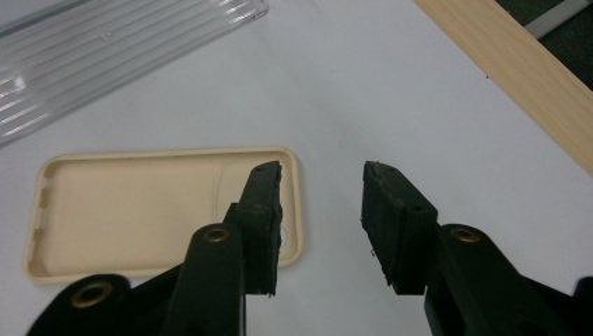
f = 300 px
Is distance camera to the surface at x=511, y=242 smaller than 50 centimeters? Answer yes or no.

Yes

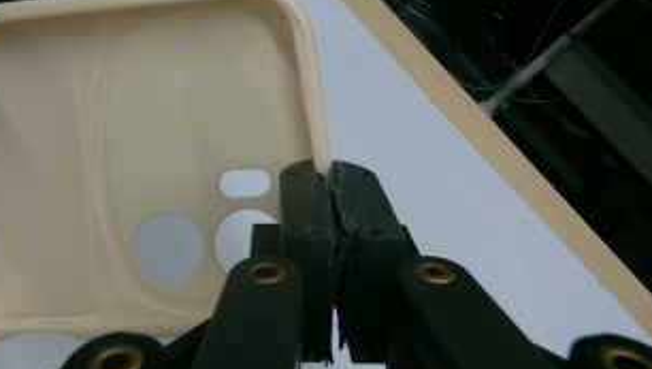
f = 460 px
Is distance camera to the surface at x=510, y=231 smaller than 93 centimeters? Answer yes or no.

Yes

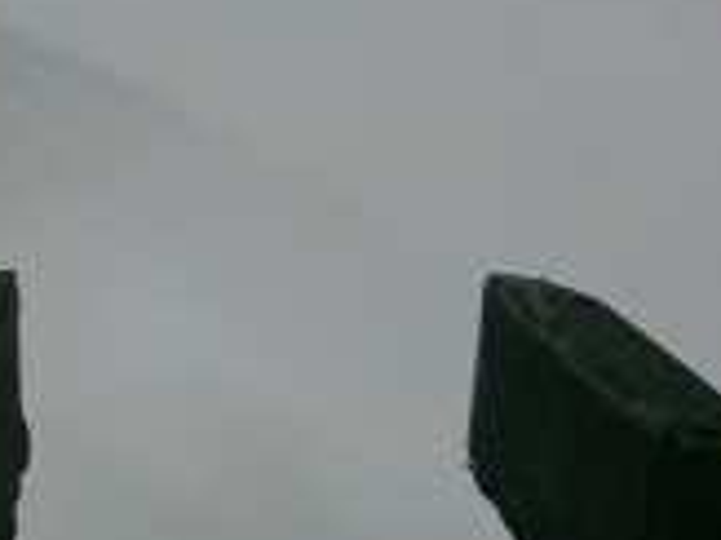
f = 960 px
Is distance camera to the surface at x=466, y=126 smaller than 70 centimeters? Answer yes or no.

Yes

